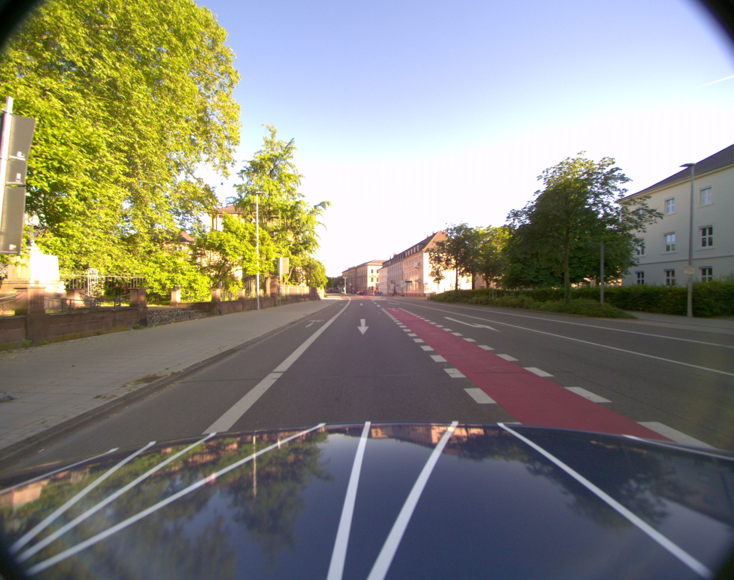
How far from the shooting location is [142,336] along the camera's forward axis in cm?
851

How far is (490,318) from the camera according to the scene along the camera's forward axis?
564 inches

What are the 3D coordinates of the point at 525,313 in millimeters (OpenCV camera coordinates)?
(11231, 1453, 18439)

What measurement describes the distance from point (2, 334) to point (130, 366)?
3380 millimetres

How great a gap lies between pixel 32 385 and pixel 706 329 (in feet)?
69.8

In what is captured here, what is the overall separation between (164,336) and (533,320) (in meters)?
16.4

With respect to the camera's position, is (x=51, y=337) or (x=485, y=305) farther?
(x=485, y=305)

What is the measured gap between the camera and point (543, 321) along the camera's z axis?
13.2 meters

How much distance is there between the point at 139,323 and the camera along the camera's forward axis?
935 cm

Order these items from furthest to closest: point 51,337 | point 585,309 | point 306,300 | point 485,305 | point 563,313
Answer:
point 306,300
point 485,305
point 563,313
point 585,309
point 51,337

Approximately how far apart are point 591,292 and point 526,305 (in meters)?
5.59

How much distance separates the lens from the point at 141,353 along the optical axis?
21.3 ft

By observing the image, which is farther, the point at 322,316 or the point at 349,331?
the point at 322,316

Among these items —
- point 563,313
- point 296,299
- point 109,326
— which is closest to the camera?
point 109,326

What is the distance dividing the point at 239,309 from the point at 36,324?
10246mm

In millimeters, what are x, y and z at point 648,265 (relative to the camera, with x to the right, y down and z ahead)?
(33810, -3351, 31155)

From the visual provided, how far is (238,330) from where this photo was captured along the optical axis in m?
10.2

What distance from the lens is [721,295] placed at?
14.0m

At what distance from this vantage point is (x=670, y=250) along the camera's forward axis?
2903 cm

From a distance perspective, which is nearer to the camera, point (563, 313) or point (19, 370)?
point (19, 370)

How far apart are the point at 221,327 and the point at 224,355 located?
507 cm

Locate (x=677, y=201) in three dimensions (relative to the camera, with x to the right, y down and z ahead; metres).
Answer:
(33.84, -10.03, 28.24)

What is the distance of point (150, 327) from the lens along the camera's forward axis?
33.5ft
